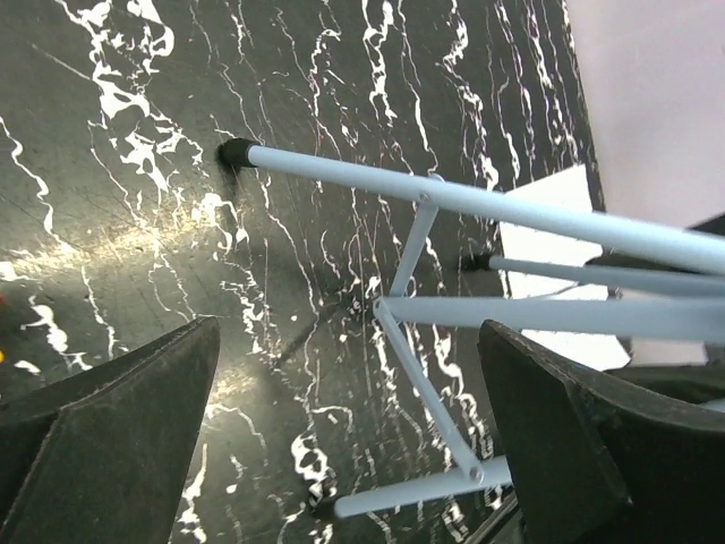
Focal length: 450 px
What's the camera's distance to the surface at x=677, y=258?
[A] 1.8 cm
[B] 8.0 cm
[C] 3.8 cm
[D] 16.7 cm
[D] 16.7 cm
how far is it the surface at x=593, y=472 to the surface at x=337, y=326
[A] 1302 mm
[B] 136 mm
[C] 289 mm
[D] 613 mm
[C] 289 mm
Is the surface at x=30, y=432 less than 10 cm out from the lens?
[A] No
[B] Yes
[B] Yes
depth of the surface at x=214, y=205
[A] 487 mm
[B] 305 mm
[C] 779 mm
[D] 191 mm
[B] 305 mm
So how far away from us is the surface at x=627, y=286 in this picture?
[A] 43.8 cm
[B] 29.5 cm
[B] 29.5 cm
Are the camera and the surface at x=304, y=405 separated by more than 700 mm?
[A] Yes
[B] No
[B] No
